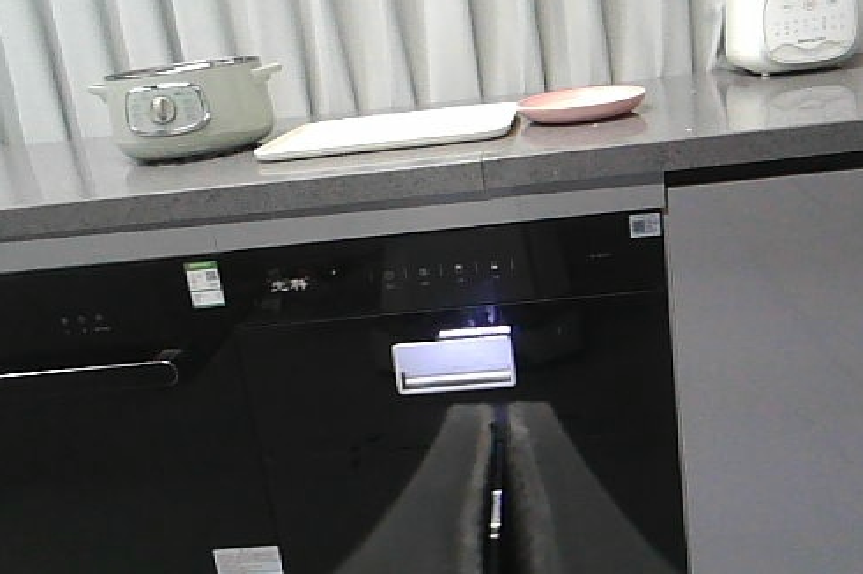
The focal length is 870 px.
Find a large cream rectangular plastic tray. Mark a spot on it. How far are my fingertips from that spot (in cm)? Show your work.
Where the fingertips would meet: at (501, 469), depth ≈ 12.0 cm
Large cream rectangular plastic tray: at (457, 124), depth ≈ 134.6 cm
Forward = object depth − fingertip depth = 134.6 − 12.0 = 122.6 cm
Right of the fingertips ≈ -6.8 cm
Down from the fingertips ≈ -22.7 cm
Distance = √(forward² + right² + down²) = √(122.6² + (-6.8)² + (-22.7)²) = 124.9 cm
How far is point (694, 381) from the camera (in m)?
1.18
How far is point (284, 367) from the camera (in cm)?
121.4
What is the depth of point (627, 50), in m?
1.69
